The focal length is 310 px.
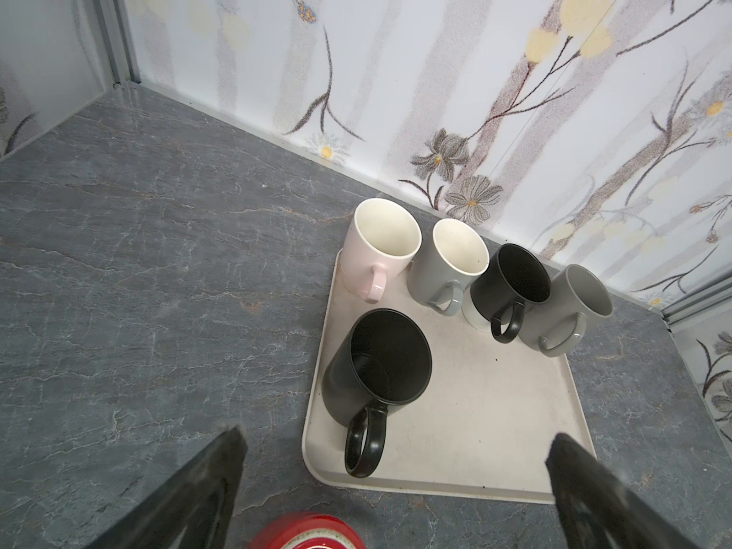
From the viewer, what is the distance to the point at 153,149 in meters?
0.413

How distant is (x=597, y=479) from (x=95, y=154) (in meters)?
0.513

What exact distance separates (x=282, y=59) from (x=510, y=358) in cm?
52.0

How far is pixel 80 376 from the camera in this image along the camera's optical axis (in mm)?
270

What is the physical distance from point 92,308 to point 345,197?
1.053ft

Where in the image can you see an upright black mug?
[374, 371]

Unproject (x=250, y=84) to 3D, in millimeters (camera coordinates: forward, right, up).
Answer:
(486, -175, 274)

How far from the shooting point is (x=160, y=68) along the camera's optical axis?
490 mm

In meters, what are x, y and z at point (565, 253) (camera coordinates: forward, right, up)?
(0.617, 0.425, 0.042)

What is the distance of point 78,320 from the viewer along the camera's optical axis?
0.949 feet

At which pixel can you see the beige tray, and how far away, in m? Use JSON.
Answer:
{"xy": [492, 428], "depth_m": 0.356}

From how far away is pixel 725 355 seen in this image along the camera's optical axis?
56.7 centimetres

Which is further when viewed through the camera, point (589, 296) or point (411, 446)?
point (589, 296)

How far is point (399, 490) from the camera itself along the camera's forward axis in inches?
11.18

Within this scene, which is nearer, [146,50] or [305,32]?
[305,32]

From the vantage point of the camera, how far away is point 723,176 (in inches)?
18.02

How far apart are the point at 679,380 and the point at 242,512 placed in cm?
75.0

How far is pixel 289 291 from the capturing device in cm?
37.1
